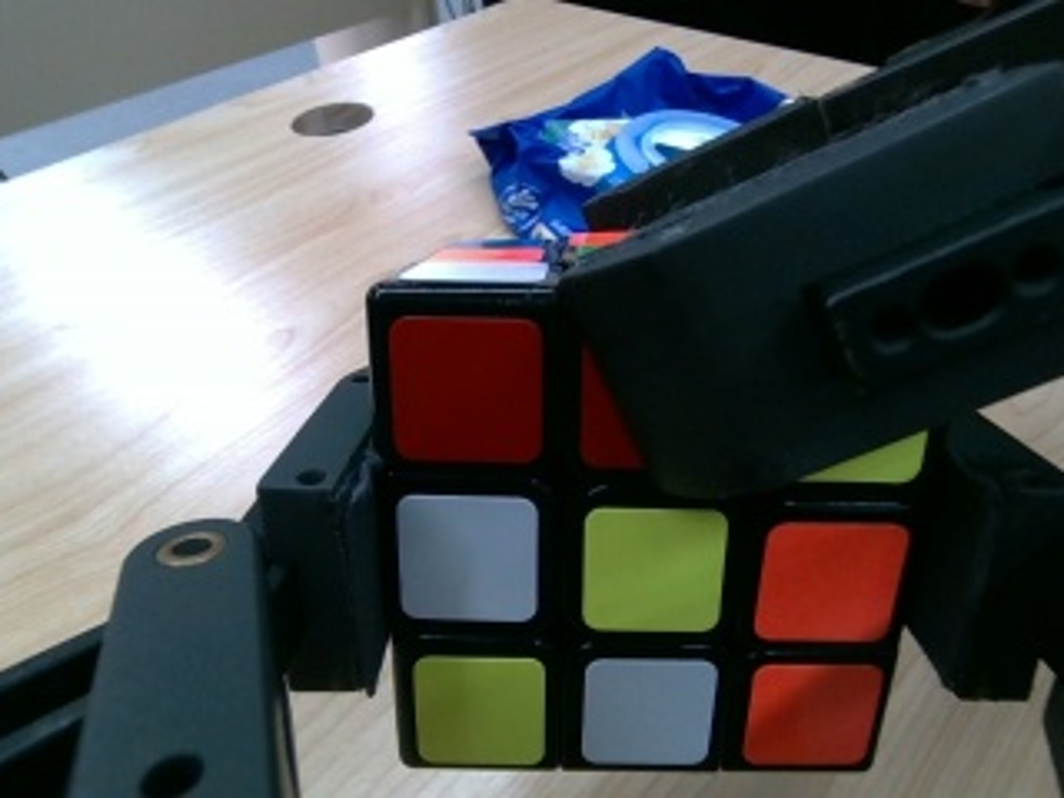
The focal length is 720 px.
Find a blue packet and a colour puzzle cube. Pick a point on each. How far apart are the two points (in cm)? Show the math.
Blue packet: at (563, 154), depth ≈ 30.8 cm
Colour puzzle cube: at (636, 626), depth ≈ 8.4 cm
Difference in the image plane ≈ 13.1 cm
Depth difference = 30.8 − 8.4 = 22.4 cm
Straight-line distance = √(difference in the image plane² + depth difference²) = √(13.1² + 22.4²) = 25.9 cm
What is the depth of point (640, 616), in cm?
8.4
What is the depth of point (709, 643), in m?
0.08
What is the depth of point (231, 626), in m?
0.06
